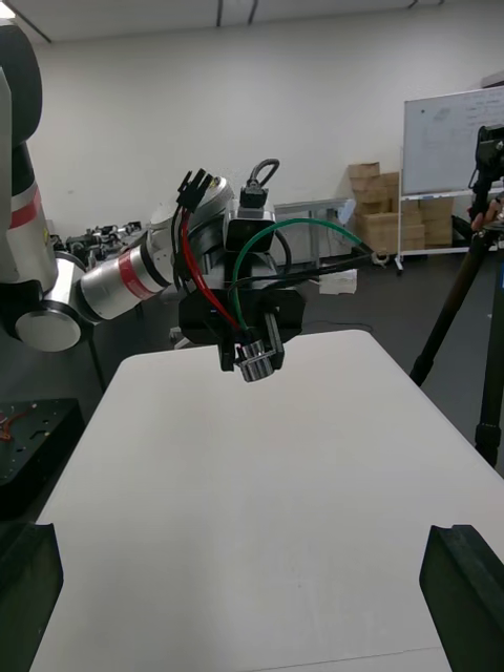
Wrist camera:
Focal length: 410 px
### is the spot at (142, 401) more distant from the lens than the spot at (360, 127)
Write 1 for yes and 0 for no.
0

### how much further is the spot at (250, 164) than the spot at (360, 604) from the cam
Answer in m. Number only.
4.146

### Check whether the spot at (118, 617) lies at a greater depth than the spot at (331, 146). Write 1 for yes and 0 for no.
0

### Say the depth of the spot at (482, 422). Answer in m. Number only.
0.986

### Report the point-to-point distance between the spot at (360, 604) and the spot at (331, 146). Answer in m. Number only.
4.815

